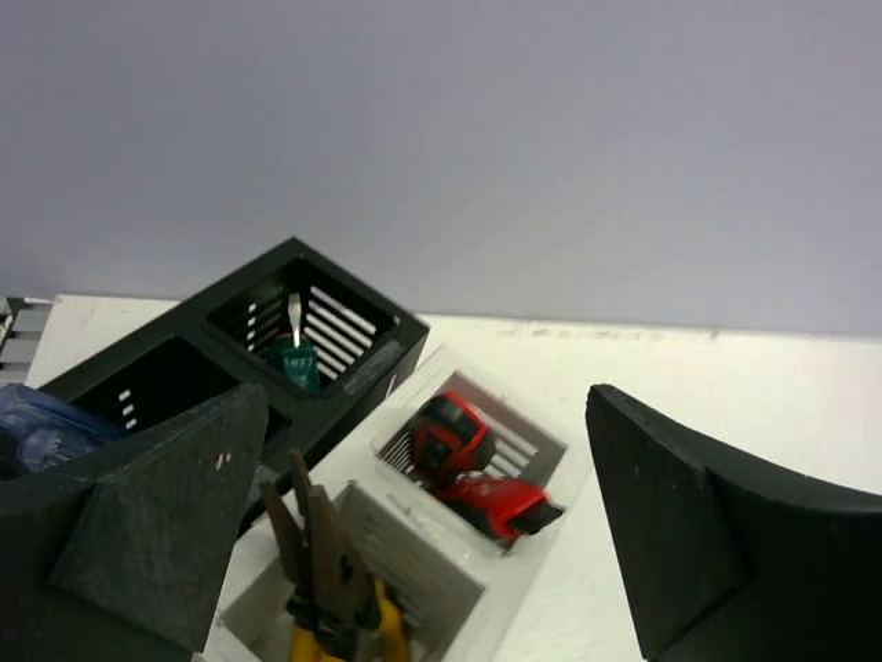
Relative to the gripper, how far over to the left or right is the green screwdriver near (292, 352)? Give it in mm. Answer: The side offset from the fingertips to the green screwdriver near (292, 352) works out to 85mm left.
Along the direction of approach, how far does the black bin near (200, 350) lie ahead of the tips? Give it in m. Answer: Along the tool axis, the black bin near (200, 350) sits beyond the tool tip by 0.079m.
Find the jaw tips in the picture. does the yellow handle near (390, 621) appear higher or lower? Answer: The yellow handle near (390, 621) is lower in the picture.
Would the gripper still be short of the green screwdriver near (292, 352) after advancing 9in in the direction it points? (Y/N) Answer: N.
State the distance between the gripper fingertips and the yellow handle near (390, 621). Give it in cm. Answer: Right now, the yellow handle near (390, 621) is 14.1cm from the gripper tips.
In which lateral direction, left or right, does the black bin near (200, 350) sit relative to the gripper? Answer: Aligning the TCP with the black bin near (200, 350) requires a shift to the left.
